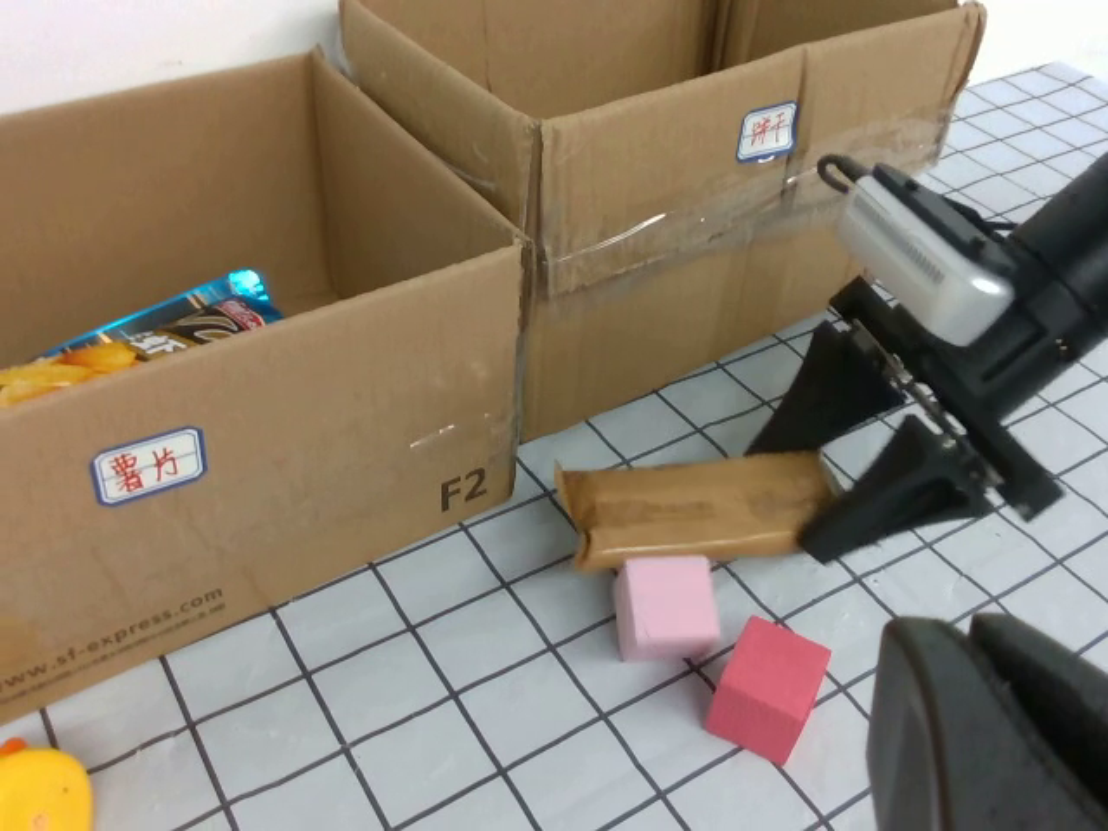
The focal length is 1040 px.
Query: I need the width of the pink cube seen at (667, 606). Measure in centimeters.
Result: 4.3
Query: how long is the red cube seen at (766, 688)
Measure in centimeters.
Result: 4.9
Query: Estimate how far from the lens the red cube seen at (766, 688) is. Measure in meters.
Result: 0.402
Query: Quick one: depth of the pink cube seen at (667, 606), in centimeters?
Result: 43.4
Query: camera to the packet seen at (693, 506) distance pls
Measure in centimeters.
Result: 46.0
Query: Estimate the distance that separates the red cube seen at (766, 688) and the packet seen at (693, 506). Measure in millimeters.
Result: 90
